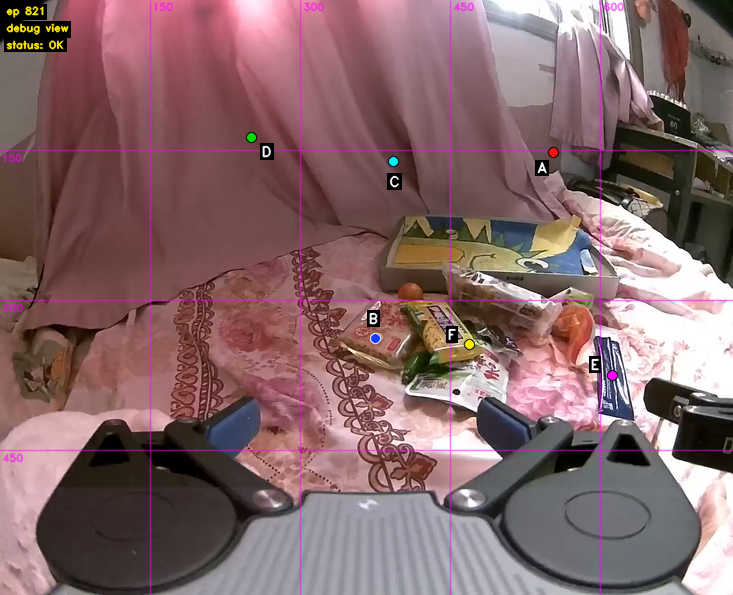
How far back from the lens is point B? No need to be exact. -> 0.36 m
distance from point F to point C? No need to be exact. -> 0.51 m
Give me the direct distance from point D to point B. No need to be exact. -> 0.47 m
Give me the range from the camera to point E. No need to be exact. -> 0.31 m
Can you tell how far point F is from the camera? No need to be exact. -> 0.33 m
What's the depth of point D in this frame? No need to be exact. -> 0.55 m
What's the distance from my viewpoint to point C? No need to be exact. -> 0.68 m
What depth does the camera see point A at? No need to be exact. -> 0.83 m
